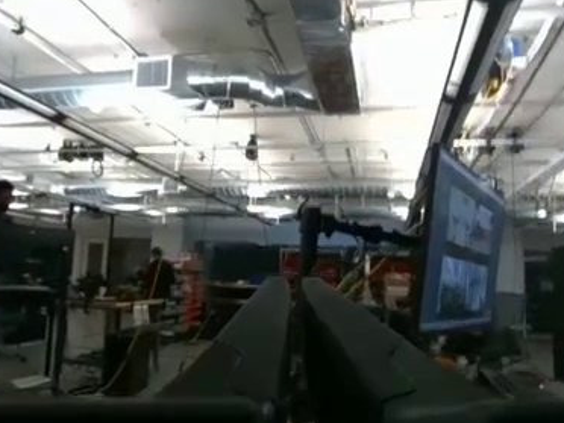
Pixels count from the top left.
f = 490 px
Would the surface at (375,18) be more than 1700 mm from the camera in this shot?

Yes

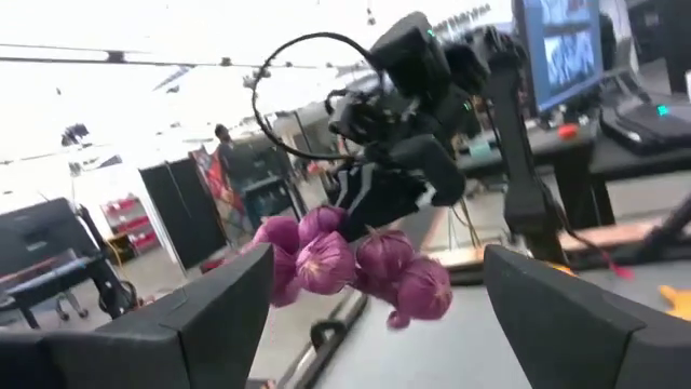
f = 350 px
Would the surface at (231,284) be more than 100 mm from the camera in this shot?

No

